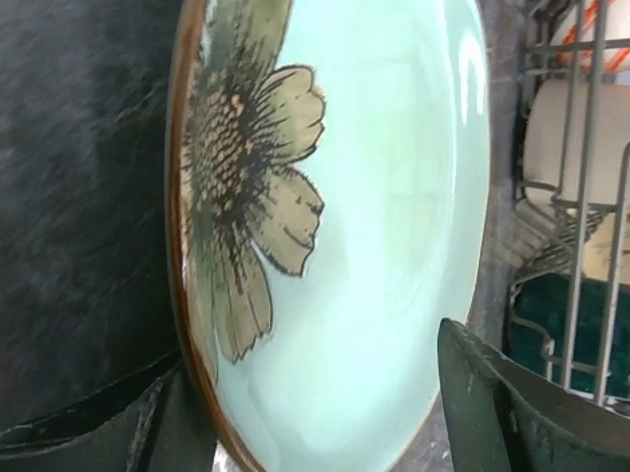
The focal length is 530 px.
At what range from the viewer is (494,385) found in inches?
3.67

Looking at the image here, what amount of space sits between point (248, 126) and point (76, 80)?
41 millimetres

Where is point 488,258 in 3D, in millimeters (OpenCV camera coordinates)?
(114, 15, 339)

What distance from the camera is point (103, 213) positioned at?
120mm

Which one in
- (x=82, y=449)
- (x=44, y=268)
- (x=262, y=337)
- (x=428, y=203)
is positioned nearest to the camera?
(x=82, y=449)

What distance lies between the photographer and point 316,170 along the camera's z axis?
0.551 feet

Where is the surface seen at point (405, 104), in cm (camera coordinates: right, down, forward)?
(3.5, -5.0, 20.4)

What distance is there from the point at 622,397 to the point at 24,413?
0.381 metres

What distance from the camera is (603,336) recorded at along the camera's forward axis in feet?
0.950

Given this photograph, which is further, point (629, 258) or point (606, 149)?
point (629, 258)

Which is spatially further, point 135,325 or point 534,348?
point 534,348

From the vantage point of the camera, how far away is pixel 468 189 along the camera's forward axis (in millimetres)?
247

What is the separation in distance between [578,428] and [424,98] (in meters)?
0.163

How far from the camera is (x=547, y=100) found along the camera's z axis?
13.25 inches

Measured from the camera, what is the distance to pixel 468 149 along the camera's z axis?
241 mm

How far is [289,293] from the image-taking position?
0.531 feet

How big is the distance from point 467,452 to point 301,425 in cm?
6.7

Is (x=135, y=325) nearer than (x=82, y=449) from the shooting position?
No

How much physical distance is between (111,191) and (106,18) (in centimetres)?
3.7

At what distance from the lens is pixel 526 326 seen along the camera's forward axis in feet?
1.236

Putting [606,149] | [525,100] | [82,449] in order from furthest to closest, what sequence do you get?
[525,100], [606,149], [82,449]

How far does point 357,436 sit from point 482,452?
9.5cm

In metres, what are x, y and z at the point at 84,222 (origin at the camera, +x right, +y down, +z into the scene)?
(-0.050, -0.003, 0.117)
